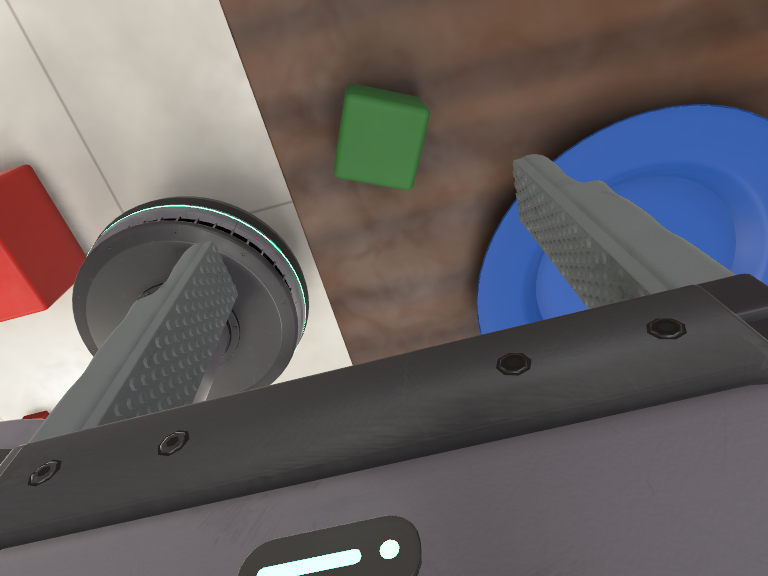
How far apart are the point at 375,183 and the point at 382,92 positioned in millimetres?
57

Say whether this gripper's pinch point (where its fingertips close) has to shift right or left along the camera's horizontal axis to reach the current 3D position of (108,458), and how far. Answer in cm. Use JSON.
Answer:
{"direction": "left", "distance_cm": 3.5}

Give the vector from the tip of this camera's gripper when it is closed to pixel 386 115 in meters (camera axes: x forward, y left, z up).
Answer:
(0.099, -0.007, 0.077)

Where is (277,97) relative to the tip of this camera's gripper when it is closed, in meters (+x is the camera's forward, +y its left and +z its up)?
(0.138, 0.063, 0.102)

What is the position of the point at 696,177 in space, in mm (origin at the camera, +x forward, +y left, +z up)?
(354, -223, 79)

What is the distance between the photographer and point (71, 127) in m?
1.002

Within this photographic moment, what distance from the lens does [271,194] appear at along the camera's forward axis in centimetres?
109.0

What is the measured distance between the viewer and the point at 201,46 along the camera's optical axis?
94.5 cm

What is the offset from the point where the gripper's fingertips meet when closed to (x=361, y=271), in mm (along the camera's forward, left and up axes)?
(202, 11, -9)

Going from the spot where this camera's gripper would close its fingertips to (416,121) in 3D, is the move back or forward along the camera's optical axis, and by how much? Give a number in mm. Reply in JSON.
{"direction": "forward", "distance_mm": 102}

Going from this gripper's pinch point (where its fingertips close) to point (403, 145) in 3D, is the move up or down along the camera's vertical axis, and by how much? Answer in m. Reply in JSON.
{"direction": "up", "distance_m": 0.062}

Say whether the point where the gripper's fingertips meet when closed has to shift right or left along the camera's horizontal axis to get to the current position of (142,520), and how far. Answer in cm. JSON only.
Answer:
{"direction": "left", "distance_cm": 2.4}

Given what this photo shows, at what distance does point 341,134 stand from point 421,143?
47 mm

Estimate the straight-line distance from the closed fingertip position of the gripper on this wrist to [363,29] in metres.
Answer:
0.184

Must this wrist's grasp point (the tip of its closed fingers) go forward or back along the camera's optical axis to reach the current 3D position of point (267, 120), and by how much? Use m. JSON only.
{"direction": "forward", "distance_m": 0.145}

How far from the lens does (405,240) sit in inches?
14.80

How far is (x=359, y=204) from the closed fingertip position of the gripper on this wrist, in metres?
0.181

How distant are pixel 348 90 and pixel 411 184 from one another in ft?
0.215

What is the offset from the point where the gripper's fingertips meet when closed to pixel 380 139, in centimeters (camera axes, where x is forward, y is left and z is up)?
(10.6, -0.4, 6.5)

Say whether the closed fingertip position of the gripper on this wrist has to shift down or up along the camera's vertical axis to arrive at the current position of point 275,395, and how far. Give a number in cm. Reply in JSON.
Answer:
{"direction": "down", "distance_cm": 3.8}
